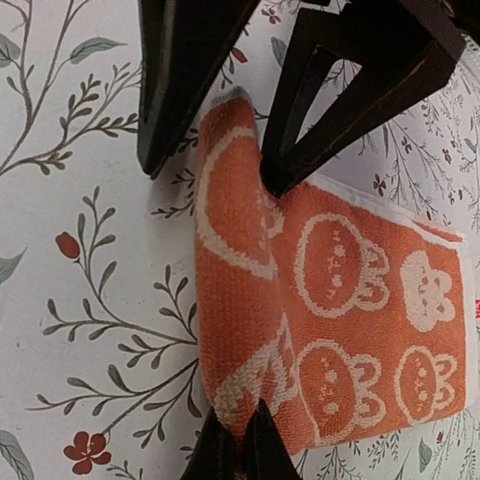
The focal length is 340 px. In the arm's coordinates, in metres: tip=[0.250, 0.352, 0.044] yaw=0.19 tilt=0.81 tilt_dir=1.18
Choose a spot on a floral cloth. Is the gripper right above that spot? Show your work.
Floral cloth: pixel (57, 317)
Where the gripper would land: (191, 387)
Error right in the image ≈ -0.052 m
Error up in the image ≈ 0.027 m
Image right, in the arm's axes = (cos(yaw), sin(yaw)) = (cos(0.19), sin(0.19)) = (0.982, 0.189)
Image up, in the arm's axes = (-sin(yaw), cos(yaw)) = (-0.189, 0.982)
Move = error right × image right + error up × image up = -0.052 × (0.982, 0.189) + 0.027 × (-0.189, 0.982) = (-0.056, 0.017) m
New position = tip + move = (0.250, 0.352) + (-0.056, 0.017) = (0.194, 0.369) m
Distance to move = √((-0.056)² + 0.017²) = 0.059 m
Lined up (within 0.02 m)? 0.059 ≥ 0.02, so no
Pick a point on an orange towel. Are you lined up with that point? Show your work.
Orange towel: pixel (337, 299)
Where the gripper would land: (191, 387)
Error right in the image ≈ 0.071 m
Error up in the image ≈ 0.034 m
Image right, in the arm's axes = (cos(yaw), sin(yaw)) = (cos(0.19), sin(0.19)) = (0.982, 0.189)
Image up, in the arm's axes = (-sin(yaw), cos(yaw)) = (-0.189, 0.982)
Move = error right × image right + error up × image up = 0.071 × (0.982, 0.189) + 0.034 × (-0.189, 0.982) = (0.063, 0.047) m
New position = tip + move = (0.250, 0.352) + (0.063, 0.047) = (0.313, 0.399) m
Distance to move = √(0.063² + 0.047²) = 0.079 m
Lined up (within 0.02 m)? 0.079 ≥ 0.02, so no
